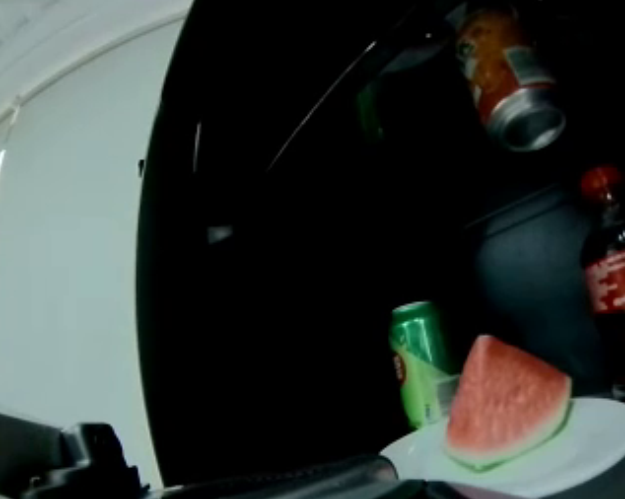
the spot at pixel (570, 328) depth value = 7 in
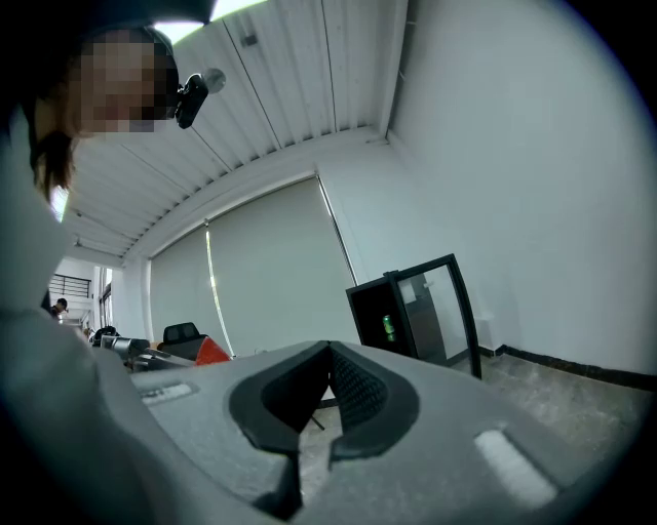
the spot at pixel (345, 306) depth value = 61 in
